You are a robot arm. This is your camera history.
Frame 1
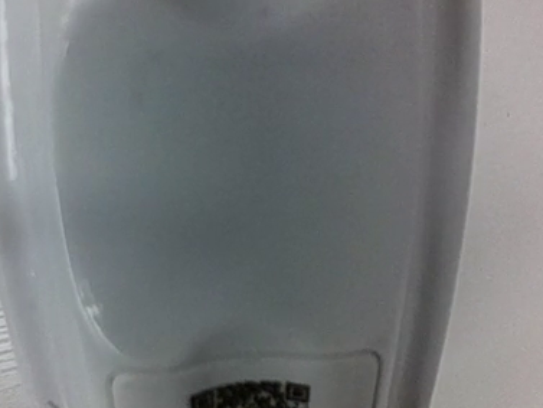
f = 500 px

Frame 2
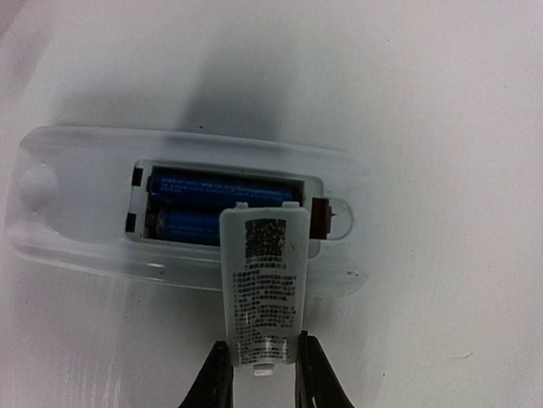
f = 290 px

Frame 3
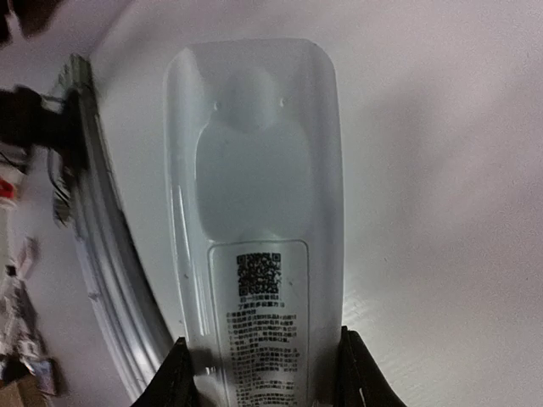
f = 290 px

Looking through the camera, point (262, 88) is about 6 centimetres away.
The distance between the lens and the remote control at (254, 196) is 6 centimetres.
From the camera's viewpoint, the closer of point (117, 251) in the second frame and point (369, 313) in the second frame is point (117, 251) in the second frame.
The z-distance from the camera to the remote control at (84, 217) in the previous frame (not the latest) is 8 centimetres.
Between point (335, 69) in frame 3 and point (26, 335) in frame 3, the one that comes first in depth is point (335, 69) in frame 3.
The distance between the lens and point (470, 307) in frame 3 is 14 centimetres.
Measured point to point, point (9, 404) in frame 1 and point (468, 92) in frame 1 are 34 centimetres apart.
